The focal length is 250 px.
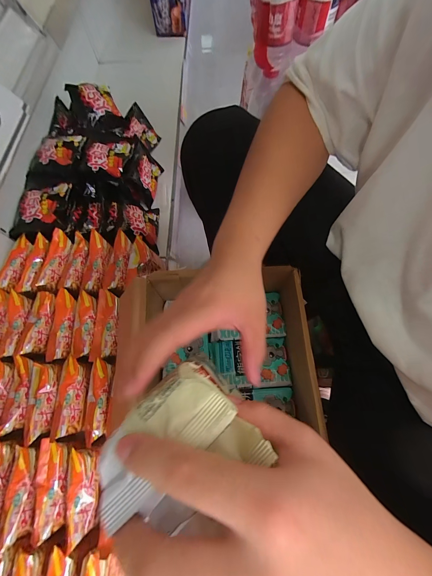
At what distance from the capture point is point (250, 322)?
8.88 inches

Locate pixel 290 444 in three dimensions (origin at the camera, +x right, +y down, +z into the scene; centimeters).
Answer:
(4.5, 9.5, 14.9)

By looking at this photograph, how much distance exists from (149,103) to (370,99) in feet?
4.151

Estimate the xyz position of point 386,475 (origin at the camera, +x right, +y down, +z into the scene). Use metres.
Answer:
(0.213, 0.234, 0.308)

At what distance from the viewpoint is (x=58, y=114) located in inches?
28.19

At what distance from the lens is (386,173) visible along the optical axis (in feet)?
0.814

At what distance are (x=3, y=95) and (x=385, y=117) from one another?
32.9 cm

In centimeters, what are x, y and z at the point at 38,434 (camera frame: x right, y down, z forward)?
(-30.8, 25.5, 42.9)

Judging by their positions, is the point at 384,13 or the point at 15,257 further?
the point at 15,257

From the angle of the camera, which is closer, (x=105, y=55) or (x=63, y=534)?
(x=63, y=534)

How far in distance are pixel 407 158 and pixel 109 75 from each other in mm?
1237

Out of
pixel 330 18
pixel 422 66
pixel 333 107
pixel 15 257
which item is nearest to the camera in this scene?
pixel 422 66

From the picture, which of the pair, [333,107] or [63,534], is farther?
[63,534]

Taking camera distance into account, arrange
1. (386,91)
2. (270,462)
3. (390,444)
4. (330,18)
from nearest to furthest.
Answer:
1. (270,462)
2. (386,91)
3. (390,444)
4. (330,18)

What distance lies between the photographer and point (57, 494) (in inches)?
15.80

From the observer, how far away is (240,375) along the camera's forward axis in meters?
0.431

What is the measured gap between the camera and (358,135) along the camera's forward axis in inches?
10.60

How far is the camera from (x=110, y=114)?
0.684 meters

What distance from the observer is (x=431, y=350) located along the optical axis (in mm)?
252

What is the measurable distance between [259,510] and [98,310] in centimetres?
47.4

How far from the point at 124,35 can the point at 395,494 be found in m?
1.463

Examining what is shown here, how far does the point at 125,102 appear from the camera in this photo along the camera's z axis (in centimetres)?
114.4

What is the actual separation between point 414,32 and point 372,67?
0.033 m
